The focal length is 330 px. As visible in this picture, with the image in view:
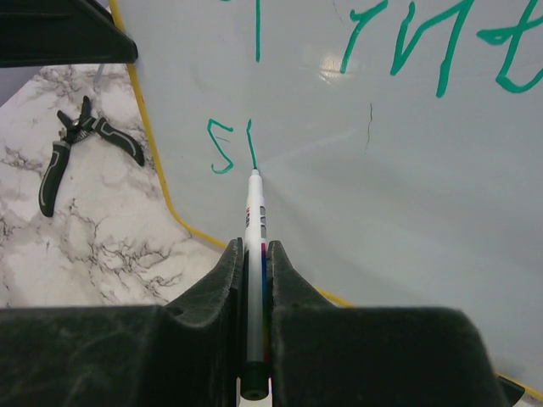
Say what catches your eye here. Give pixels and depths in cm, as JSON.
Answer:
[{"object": "white marker", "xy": [255, 220], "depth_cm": 16.1}]

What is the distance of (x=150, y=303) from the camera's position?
0.29m

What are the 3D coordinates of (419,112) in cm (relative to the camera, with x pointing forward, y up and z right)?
(13.2, 3.8, 5.8)

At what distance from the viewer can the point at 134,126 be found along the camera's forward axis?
1.309 feet

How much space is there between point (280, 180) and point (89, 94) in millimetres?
382

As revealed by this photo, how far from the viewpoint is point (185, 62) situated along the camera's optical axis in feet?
0.59

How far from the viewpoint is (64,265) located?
328 millimetres

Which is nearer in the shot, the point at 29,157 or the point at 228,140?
the point at 228,140

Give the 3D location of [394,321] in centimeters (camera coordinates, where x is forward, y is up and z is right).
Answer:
(3.4, -1.2, 1.2)

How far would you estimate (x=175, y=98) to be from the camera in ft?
0.66

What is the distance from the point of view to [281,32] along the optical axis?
0.14 m

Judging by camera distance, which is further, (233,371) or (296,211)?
(296,211)

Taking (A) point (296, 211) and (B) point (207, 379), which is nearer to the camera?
(B) point (207, 379)

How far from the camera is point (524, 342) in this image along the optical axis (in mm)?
172

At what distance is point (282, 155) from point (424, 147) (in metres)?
0.07

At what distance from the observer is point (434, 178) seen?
14.5 centimetres

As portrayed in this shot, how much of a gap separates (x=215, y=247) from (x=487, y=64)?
0.802 ft

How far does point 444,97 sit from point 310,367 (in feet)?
0.41
